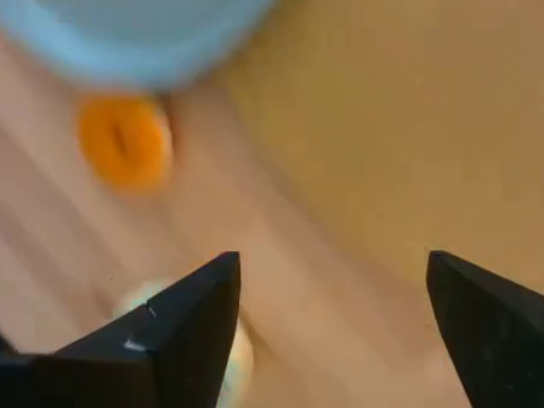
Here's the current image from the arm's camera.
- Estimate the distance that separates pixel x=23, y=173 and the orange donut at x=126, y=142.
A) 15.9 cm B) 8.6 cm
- B) 8.6 cm
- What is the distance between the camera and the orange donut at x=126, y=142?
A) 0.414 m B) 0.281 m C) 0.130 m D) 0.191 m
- D) 0.191 m
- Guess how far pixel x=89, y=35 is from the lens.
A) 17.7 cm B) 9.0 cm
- A) 17.7 cm
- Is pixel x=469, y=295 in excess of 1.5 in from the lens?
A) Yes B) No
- A) Yes
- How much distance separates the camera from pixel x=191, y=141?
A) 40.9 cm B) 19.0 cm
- B) 19.0 cm
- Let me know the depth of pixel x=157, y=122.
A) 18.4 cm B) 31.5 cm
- A) 18.4 cm
